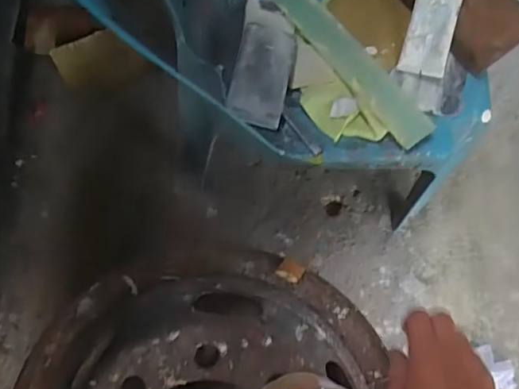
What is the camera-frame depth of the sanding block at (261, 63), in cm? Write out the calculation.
Edges: (276, 5), (251, 124)
Physical span across the view ≈ 16.0 cm
Span in pixels = √((276 - 251)² + (124 - 5)²) = 122 px
Focal length ≈ 510 px
Distance from the camera = focal length · physical span / span in pixels = 510 · 16.0 / 122 = 66.9 cm
